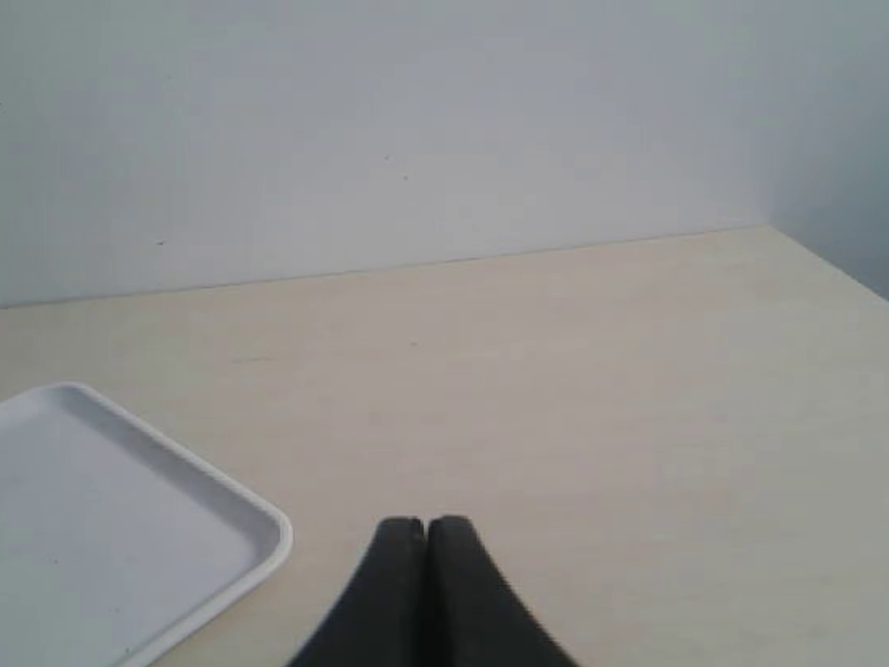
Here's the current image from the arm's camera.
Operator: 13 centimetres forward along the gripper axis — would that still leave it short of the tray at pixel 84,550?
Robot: Yes
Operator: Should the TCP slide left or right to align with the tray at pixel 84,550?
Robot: Left
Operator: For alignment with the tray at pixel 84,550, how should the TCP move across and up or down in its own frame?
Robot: Left 16.8 centimetres, down 16.1 centimetres
